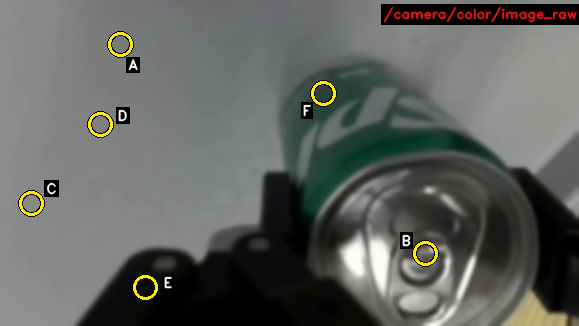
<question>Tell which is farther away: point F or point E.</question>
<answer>point F</answer>
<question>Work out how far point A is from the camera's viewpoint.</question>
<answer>~21.8 cm</answer>
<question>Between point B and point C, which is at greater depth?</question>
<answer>point C</answer>
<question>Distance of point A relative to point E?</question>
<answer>~13.3 cm</answer>
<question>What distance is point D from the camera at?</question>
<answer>~22.8 cm</answer>
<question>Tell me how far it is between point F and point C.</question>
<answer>~12.6 cm</answer>
